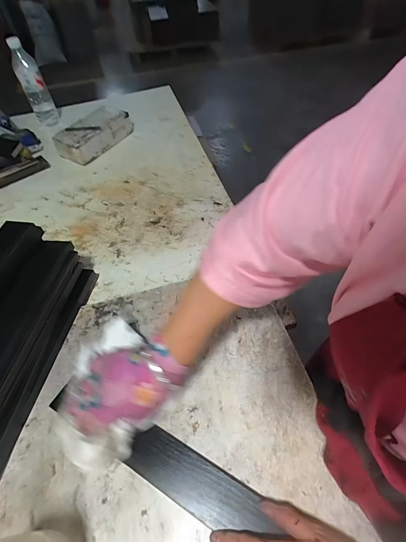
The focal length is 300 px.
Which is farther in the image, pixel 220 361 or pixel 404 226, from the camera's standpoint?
pixel 220 361

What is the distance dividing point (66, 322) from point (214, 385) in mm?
267

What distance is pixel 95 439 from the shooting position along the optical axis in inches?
12.78

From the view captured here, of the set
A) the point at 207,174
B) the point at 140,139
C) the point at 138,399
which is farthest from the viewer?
the point at 140,139

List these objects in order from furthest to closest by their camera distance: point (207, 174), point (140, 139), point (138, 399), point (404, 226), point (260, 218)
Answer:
1. point (140, 139)
2. point (207, 174)
3. point (138, 399)
4. point (260, 218)
5. point (404, 226)

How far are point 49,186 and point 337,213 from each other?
77.0 centimetres

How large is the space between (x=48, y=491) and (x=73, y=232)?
47.5 centimetres

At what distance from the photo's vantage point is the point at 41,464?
374 millimetres

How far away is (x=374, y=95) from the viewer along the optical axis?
0.205 m

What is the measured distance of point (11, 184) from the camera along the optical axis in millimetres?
788

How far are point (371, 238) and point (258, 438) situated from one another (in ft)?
0.954

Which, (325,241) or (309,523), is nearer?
(325,241)

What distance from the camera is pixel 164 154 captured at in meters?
0.798

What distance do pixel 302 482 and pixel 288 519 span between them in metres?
0.056

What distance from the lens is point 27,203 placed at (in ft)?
2.431

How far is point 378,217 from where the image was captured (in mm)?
197

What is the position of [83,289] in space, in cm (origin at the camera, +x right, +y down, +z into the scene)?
(-21.7, 3.4, 53.7)

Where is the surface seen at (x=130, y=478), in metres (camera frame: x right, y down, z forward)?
(-0.087, 0.249, 0.356)

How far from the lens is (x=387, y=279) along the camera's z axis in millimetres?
205

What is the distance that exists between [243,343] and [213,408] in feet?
0.333

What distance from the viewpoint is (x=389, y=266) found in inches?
7.93

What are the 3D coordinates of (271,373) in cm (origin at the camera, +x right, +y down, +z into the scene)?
(9.7, 14.6, 42.2)

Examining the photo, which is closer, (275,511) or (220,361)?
(275,511)
